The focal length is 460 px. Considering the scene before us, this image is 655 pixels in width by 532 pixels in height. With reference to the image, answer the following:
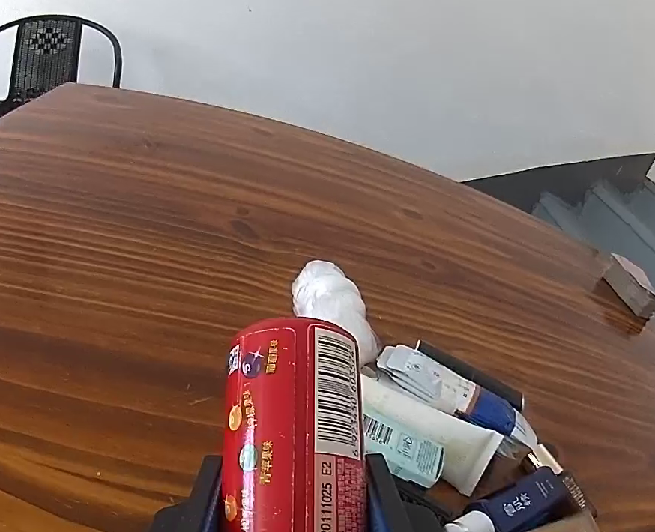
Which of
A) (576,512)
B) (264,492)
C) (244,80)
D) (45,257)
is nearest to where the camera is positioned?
(264,492)

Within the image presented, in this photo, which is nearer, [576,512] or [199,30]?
[576,512]

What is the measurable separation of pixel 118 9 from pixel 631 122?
2224 millimetres

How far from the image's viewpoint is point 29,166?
34.6 centimetres

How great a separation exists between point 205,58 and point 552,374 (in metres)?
1.751

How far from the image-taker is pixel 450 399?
9.18 inches

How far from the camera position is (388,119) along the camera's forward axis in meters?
1.804

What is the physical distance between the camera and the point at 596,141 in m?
1.774

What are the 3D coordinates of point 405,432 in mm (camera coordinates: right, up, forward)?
(38, -78, 208)

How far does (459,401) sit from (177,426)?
5.74 inches

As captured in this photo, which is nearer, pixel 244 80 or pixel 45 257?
pixel 45 257

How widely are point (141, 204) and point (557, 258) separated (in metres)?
0.561

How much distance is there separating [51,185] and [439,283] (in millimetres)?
344

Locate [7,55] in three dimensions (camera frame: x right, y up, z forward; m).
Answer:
(-1.351, 1.017, 1.523)

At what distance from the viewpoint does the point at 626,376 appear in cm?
41.1

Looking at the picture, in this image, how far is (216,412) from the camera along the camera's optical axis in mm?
209

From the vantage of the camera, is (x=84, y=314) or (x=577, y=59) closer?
(x=84, y=314)

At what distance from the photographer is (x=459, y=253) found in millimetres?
478

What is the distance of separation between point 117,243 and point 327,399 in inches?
9.58

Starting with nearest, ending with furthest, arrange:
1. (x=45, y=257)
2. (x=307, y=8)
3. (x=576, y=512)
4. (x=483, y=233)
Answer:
(x=576, y=512) → (x=45, y=257) → (x=483, y=233) → (x=307, y=8)

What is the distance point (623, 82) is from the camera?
5.305 ft

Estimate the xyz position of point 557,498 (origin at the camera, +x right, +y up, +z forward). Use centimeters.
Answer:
(13.1, -12.1, 20.7)

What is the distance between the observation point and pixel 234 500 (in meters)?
0.088
